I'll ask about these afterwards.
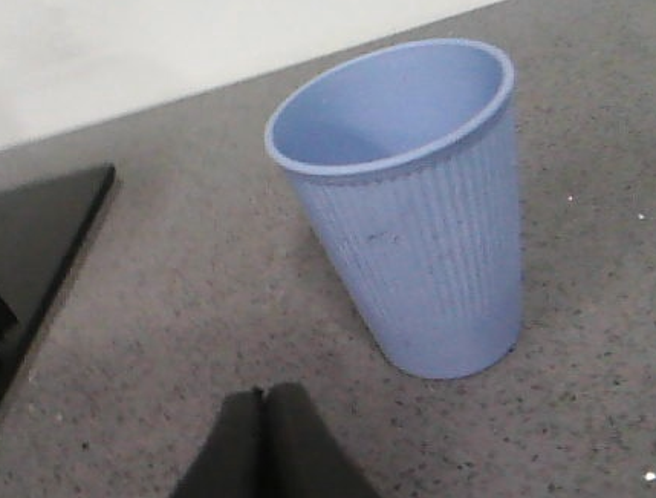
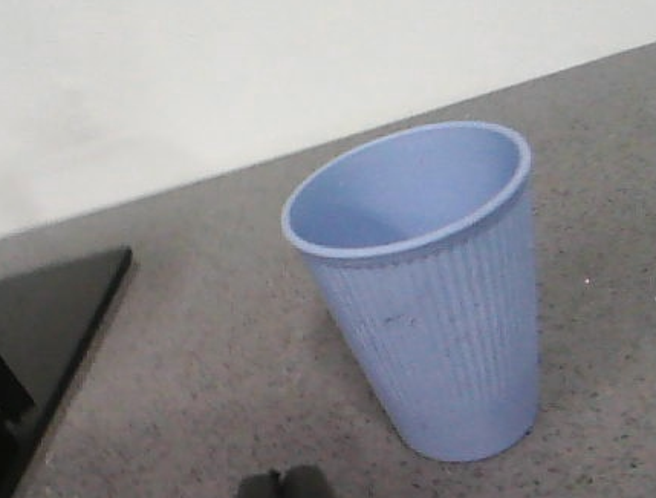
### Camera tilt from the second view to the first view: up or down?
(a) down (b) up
(a) down

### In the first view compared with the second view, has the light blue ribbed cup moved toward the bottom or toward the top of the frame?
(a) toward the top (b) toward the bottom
(a) toward the top

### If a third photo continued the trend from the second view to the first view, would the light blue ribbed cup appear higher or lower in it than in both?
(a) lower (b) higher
(b) higher

